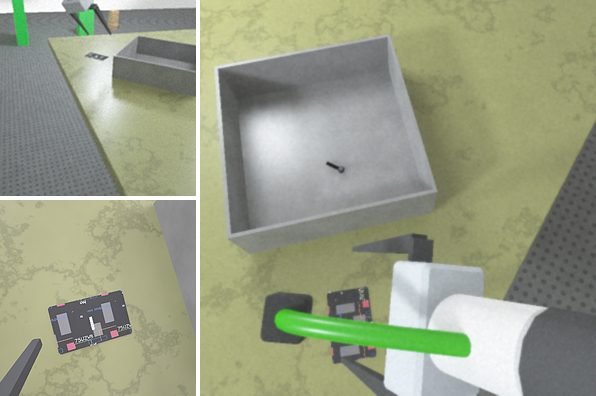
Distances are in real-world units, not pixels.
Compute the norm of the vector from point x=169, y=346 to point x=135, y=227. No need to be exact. 6 inches
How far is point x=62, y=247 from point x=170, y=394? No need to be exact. 9 inches
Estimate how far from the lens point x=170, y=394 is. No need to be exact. 8 inches
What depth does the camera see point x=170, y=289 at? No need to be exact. 9 inches
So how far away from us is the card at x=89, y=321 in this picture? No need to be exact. 8 inches
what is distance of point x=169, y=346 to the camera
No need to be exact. 8 inches
